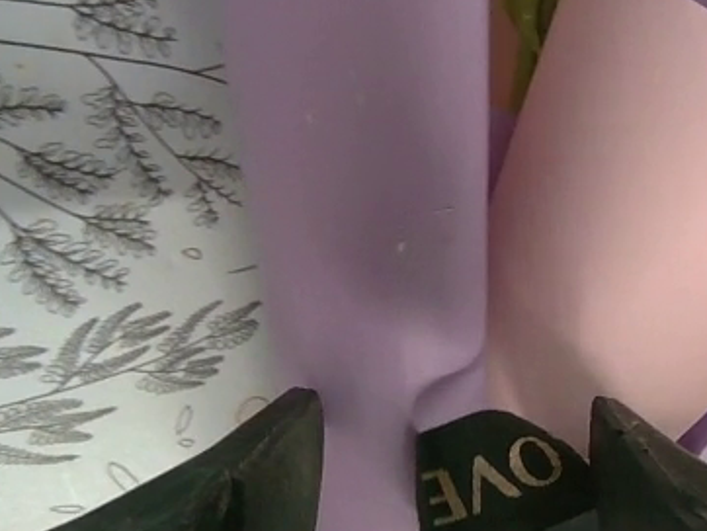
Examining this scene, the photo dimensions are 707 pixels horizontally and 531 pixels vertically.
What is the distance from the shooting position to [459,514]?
5.47 inches

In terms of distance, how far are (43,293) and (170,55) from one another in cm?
5.5

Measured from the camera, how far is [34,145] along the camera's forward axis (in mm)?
155

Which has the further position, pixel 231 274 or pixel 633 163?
pixel 231 274

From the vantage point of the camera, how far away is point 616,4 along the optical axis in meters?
0.14

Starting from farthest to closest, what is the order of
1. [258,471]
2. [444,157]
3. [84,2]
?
[84,2] → [444,157] → [258,471]

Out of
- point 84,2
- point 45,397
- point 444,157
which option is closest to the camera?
point 444,157

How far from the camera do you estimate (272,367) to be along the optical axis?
0.20 metres

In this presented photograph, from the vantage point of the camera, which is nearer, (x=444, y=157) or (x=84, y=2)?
(x=444, y=157)

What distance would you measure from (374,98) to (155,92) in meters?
0.06

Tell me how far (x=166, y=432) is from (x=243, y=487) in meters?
0.10

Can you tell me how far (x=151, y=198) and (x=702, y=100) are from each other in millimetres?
113

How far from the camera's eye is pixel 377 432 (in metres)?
0.16

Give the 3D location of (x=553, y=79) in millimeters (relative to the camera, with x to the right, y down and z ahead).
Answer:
(40, -37, 152)

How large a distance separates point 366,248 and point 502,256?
0.141 feet

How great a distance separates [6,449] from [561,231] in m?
0.13

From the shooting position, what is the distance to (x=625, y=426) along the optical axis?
0.379 ft

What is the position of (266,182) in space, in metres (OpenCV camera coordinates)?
(-0.015, -0.015, 0.142)

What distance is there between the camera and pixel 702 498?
84 millimetres

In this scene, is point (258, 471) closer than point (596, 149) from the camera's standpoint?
Yes

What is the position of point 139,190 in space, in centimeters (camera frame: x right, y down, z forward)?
(-4.4, -1.6, 16.9)

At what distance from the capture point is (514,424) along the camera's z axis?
0.477 feet

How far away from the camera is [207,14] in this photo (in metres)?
0.16
